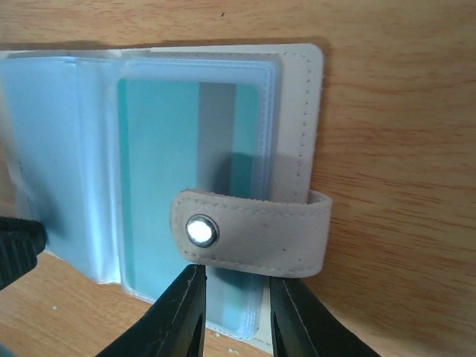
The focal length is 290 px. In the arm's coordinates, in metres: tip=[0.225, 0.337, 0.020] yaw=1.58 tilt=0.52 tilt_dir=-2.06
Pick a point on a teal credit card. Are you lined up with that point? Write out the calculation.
Teal credit card: pixel (189, 134)
Going straight down, the gripper lands at: (239, 277)
Error right in the picture ≈ -0.019 m
Error up in the picture ≈ 0.046 m
Picture right, in the arm's axes = (cos(yaw), sin(yaw)) = (cos(1.58), sin(1.58)) = (-0.009, 1.000)
Picture up, in the arm's axes = (-sin(yaw), cos(yaw)) = (-1.000, -0.009)
Move = error right × picture right + error up × picture up = -0.019 × (-0.009, 1.000) + 0.046 × (-1.000, -0.009) = (-0.046, -0.019) m
New position = tip + move = (0.225, 0.337) + (-0.046, -0.019) = (0.179, 0.318) m
Distance to move = √((-0.046)² + (-0.019)²) = 0.050 m
Lined up (within 0.02 m)? 0.050 ≥ 0.02, so no
